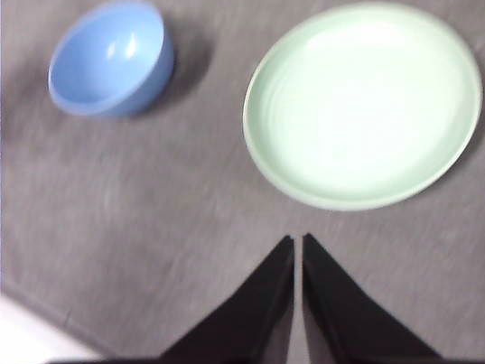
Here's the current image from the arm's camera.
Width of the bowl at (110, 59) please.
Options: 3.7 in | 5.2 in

5.2 in

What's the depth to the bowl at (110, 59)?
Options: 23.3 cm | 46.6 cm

46.6 cm

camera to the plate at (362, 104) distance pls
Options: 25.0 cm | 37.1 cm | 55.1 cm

37.1 cm

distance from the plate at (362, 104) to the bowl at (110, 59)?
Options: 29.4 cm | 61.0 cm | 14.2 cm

29.4 cm

